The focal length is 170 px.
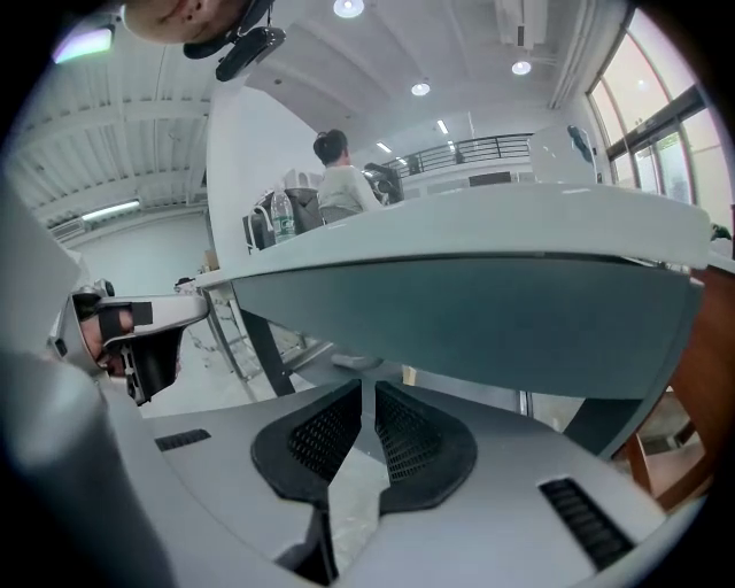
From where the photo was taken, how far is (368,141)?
4.912 m

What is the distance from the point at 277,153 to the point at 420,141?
487.4 centimetres

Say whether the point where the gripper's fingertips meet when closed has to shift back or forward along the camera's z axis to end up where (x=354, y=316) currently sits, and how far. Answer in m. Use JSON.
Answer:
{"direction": "forward", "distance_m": 0.032}

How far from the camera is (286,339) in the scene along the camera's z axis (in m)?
1.104

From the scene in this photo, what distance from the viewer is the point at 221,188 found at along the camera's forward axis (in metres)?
1.068

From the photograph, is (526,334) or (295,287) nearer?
(526,334)

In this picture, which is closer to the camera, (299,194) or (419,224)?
(419,224)

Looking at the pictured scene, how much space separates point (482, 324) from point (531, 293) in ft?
0.095

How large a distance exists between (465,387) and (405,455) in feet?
1.218

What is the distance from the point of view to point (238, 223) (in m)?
1.237

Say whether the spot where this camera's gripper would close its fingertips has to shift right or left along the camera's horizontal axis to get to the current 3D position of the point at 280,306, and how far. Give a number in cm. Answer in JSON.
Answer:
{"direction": "left", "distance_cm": 11.1}

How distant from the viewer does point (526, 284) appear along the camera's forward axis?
2.51 inches

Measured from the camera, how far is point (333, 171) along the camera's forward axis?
81.3cm

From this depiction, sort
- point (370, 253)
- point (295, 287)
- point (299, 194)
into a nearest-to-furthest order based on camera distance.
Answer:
point (370, 253) → point (295, 287) → point (299, 194)

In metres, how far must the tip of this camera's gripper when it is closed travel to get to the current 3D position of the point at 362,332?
0.041

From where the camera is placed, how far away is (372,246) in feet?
0.338

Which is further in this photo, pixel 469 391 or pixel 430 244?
pixel 469 391

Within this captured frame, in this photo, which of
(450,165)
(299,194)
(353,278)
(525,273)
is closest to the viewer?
(525,273)

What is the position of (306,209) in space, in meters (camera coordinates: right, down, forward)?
(-0.494, -0.687, 1.244)

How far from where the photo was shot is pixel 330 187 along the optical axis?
33.28 inches

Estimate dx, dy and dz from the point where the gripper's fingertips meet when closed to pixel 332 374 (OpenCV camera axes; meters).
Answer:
(-0.099, 0.177, 0.373)

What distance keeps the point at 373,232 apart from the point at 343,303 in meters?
0.065

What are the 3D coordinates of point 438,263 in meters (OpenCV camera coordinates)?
(0.036, -0.017, 0.087)

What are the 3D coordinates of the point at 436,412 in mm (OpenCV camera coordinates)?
(31, 52, 66)

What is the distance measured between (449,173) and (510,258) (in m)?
6.269

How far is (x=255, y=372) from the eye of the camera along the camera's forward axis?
800 mm

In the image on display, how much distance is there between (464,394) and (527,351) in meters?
0.352
